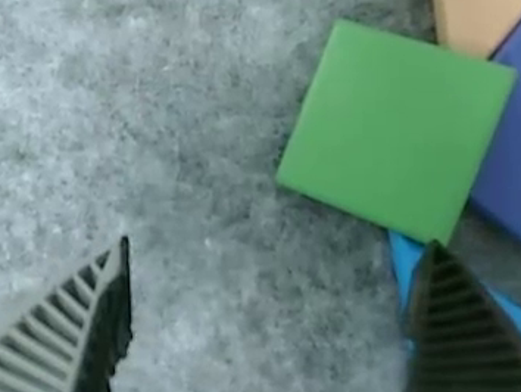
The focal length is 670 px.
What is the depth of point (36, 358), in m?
0.096
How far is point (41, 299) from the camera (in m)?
0.106
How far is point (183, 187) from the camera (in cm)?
14.2
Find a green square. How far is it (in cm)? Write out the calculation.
Location: (398, 130)
Edge pixels: (307, 91), (480, 161)
Size in pixels = √((480 - 307)² + (161 - 91)²) = 187 px
Physical size ≈ 3.4 cm
Distance from the camera = focal length · physical size / size in pixels = 670 · 3.4 / 187 = 12.2 cm
